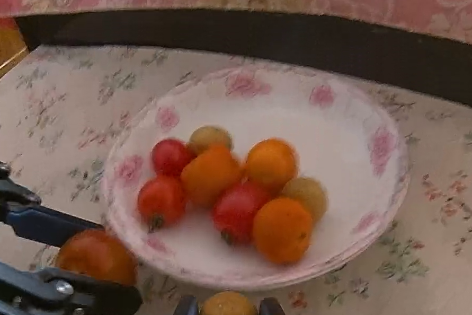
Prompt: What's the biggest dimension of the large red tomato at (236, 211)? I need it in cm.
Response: 3.5 cm

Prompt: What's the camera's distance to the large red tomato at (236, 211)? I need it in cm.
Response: 20.9 cm

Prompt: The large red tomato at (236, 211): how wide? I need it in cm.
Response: 2.2 cm

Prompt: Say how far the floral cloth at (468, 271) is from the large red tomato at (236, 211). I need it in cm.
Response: 13.7 cm

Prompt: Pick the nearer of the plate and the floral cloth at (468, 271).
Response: The floral cloth

